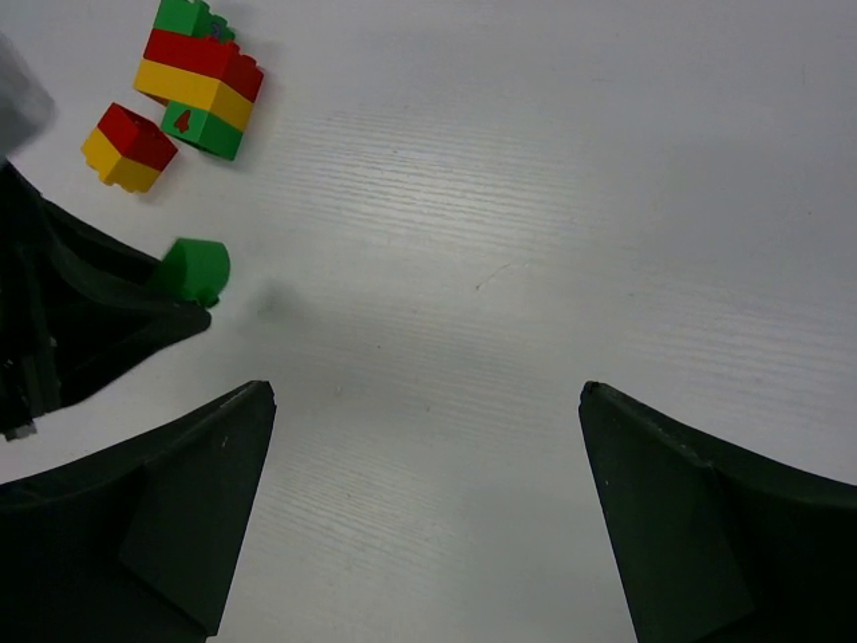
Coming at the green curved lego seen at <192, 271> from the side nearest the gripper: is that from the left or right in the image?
right
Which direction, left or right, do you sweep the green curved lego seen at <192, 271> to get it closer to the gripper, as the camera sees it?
right
